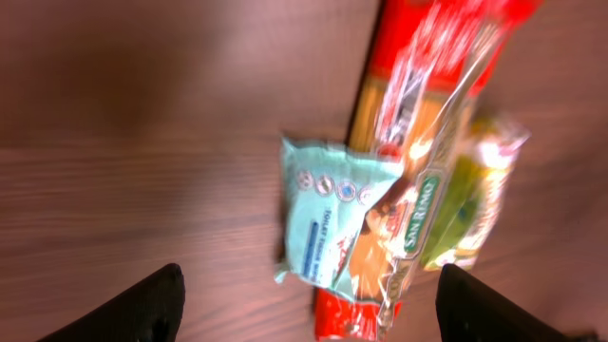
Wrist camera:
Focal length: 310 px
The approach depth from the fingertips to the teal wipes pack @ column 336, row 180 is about 0.117 m.
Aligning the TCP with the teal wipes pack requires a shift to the right.
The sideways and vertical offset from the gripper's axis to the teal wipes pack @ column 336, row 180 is 0.022 m to the right and 0.027 m down.
